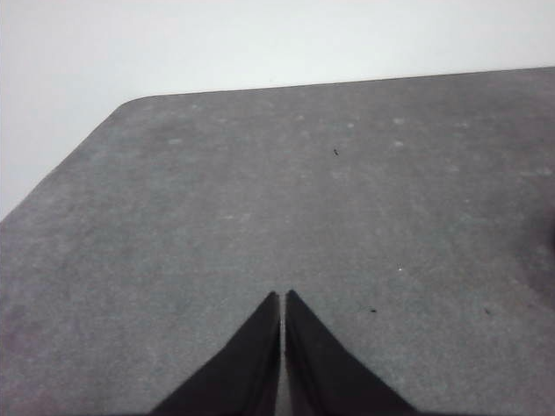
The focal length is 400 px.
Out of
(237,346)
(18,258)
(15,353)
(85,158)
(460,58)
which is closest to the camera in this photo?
(237,346)

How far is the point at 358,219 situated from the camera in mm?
355

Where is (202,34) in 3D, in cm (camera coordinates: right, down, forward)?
(-12.2, -28.2, 65.3)

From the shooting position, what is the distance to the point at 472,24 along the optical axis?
64.2 centimetres

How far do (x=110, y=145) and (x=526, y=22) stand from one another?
671 millimetres

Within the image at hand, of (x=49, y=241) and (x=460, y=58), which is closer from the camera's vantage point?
(x=49, y=241)

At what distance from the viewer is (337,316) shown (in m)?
0.27

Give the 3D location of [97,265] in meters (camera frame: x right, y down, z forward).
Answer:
(-0.147, 0.047, 0.330)

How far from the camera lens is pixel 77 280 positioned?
1.040 ft

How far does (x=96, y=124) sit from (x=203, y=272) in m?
0.54

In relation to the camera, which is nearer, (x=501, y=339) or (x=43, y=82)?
(x=501, y=339)

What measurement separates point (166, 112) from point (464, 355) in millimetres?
546

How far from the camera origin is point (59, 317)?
0.937 feet

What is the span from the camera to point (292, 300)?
0.374 feet

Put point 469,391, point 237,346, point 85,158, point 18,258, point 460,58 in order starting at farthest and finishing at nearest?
point 460,58 → point 85,158 → point 18,258 → point 469,391 → point 237,346

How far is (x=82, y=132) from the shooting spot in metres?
0.74

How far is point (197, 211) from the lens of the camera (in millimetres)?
385

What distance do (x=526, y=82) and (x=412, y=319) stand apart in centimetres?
54.6

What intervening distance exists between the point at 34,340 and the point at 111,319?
0.05 metres

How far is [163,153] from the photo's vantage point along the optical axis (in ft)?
1.66

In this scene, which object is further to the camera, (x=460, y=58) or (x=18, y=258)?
(x=460, y=58)

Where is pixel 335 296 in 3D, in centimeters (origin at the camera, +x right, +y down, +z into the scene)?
(4.1, 6.2, 28.0)
